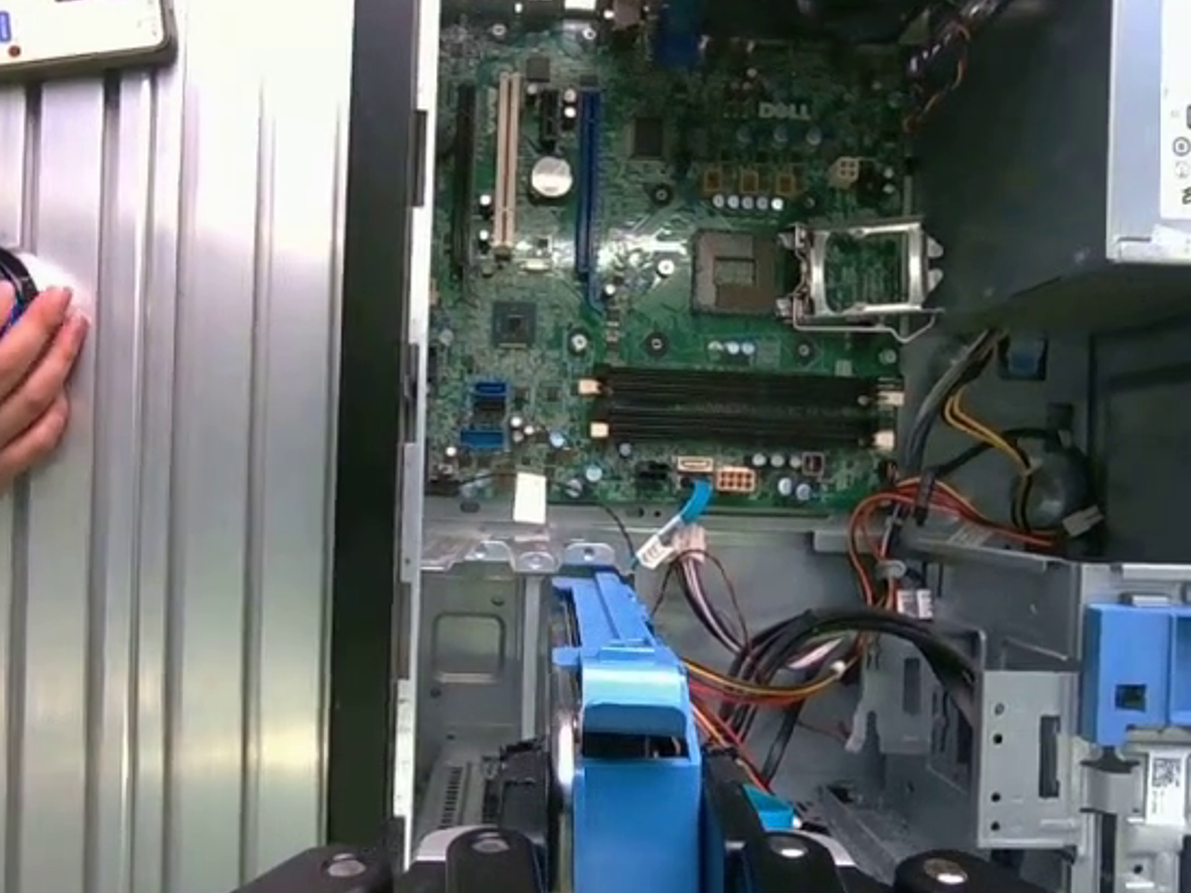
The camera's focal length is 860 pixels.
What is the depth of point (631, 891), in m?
0.14
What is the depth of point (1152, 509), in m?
0.41
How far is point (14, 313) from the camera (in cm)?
40.9
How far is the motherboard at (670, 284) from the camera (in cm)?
44.6
